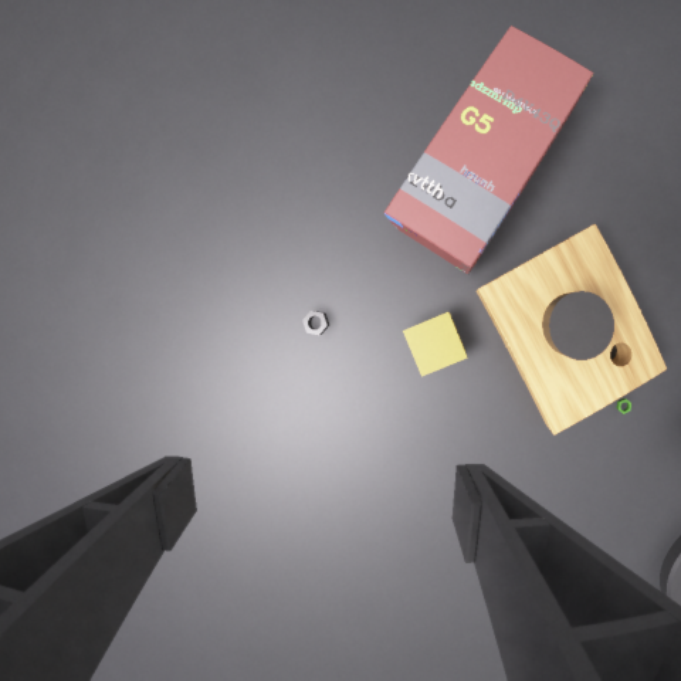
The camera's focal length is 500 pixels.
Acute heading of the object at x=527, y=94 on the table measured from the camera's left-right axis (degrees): 57
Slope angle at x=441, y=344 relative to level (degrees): 0
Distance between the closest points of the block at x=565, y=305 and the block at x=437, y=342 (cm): 2.4
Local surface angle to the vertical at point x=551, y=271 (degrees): 90
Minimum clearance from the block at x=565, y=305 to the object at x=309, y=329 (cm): 10.7
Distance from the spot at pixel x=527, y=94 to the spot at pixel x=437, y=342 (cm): 16.8
